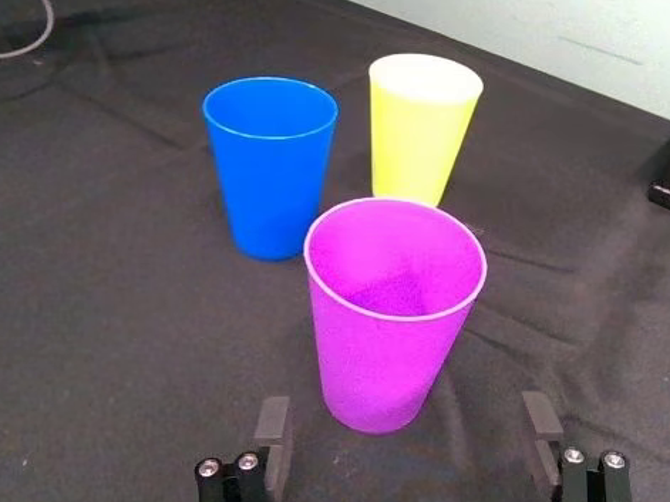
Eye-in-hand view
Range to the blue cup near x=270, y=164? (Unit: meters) ~0.254 m.
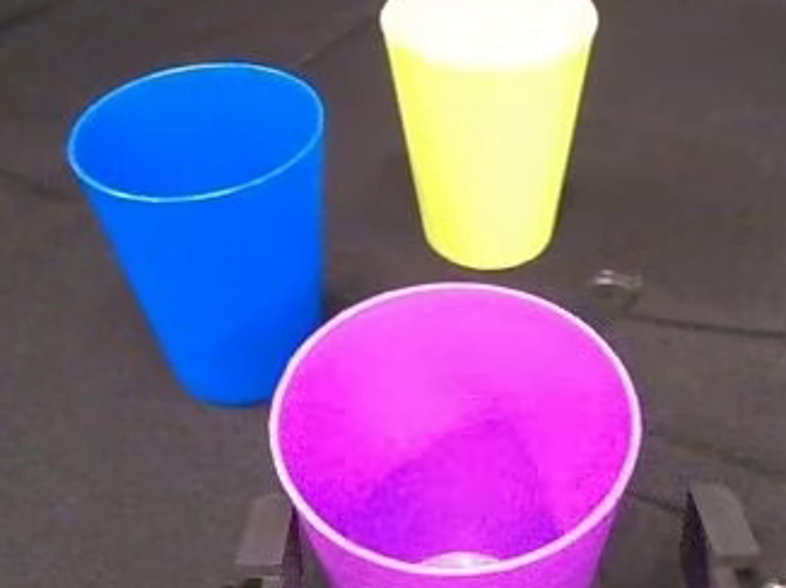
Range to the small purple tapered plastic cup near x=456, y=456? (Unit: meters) ~0.213 m.
